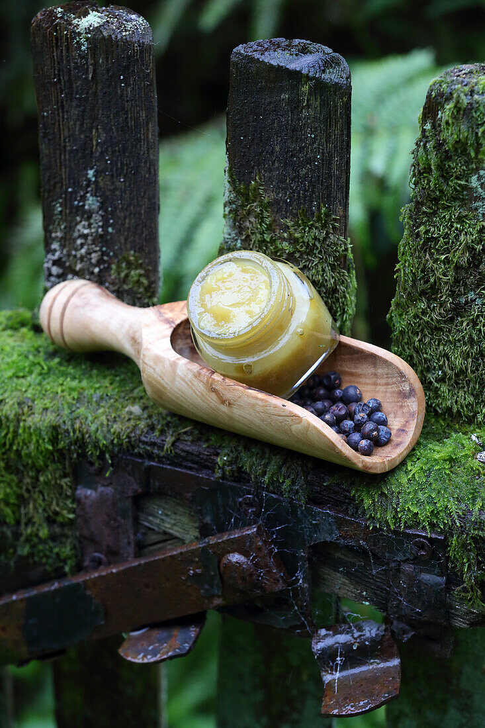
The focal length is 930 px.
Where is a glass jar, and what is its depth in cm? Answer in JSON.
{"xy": [260, 321], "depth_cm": 42.2}
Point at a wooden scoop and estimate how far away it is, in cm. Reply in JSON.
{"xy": [229, 397], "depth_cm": 43.3}
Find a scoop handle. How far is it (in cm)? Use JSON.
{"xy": [90, 319], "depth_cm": 50.8}
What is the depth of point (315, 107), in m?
0.450
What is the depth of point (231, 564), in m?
0.459
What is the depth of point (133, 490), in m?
0.503
